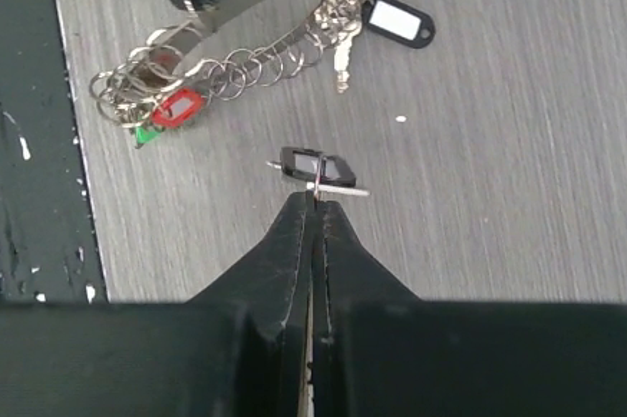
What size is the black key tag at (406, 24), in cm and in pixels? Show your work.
Physical span ≈ 4.6 cm
Edges: (364, 7), (434, 36)
Apparent span = √((434 − 364)² + (36 − 7)²) = 76 px
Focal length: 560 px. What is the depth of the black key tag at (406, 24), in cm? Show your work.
Distance = focal length × physical span / apparent span = 560 × 4.6 / 76 = 33.9 cm
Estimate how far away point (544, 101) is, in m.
0.347
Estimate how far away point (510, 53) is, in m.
0.344
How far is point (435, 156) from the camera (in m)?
0.342
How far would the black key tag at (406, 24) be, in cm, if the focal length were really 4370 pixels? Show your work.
Distance = focal length × physical span / apparent span = 4370 × 4.6 / 76 = 264.5 cm
